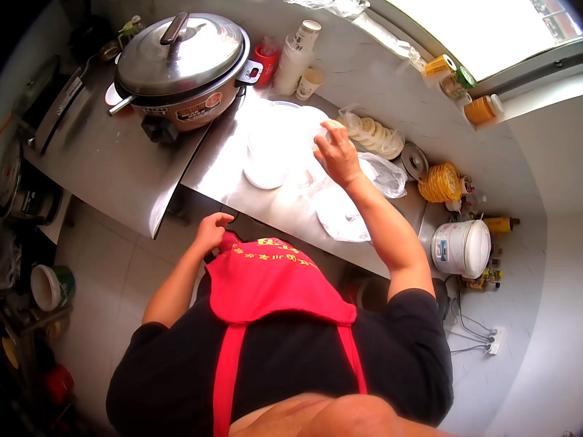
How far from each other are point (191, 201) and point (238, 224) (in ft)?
1.12

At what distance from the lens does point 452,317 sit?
1.01 m

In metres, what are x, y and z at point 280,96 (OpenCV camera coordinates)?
(-0.052, -0.528, 0.868)

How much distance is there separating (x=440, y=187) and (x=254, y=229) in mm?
982

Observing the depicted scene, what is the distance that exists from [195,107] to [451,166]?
108.9cm

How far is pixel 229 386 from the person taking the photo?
0.16m

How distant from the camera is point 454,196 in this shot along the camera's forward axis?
808 mm

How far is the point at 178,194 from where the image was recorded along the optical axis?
1230 mm

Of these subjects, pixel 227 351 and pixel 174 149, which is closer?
pixel 227 351

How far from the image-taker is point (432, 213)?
3.235 feet

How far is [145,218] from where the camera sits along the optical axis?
0.71 meters

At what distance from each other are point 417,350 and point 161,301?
18.09 inches

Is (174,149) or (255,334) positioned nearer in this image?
(255,334)

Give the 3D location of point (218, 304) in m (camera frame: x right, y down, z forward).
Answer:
(-0.094, 0.109, 0.260)

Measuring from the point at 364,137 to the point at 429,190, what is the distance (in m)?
0.39

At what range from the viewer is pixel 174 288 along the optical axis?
1.332 feet

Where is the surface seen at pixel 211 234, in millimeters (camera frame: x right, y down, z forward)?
(-197, 38, 528)

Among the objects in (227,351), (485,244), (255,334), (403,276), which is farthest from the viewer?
(485,244)

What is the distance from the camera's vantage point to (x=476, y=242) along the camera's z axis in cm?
73.1

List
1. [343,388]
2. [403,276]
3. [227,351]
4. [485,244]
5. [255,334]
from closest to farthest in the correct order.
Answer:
[343,388], [227,351], [255,334], [403,276], [485,244]

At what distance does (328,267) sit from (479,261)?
3.535ft

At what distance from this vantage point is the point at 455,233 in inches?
32.66

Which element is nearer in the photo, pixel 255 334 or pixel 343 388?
pixel 343 388
